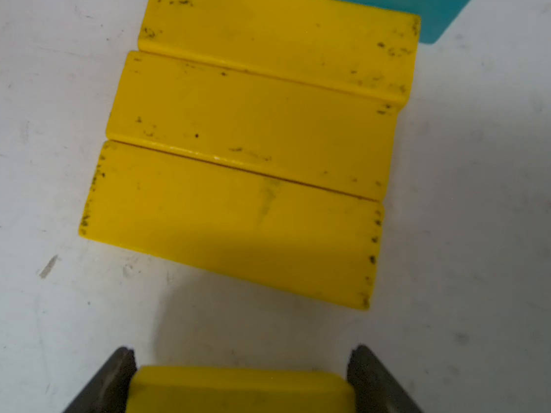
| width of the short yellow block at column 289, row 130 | 3 cm |
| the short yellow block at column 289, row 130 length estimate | 9 cm |
